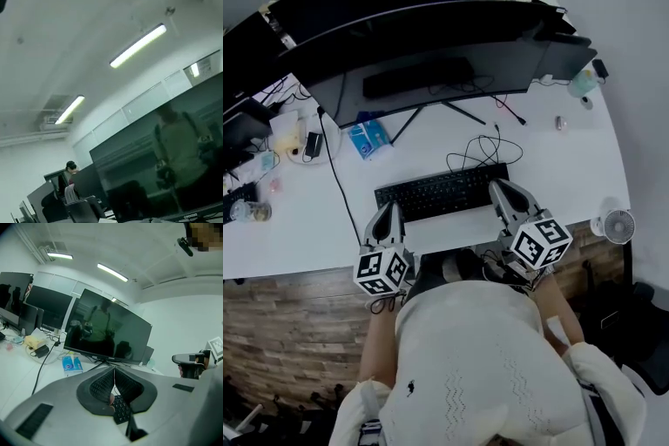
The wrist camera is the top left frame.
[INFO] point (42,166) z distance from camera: 3.69 m
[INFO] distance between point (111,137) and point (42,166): 4.01 m
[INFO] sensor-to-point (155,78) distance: 2.76 m
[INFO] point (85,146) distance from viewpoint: 3.92 m
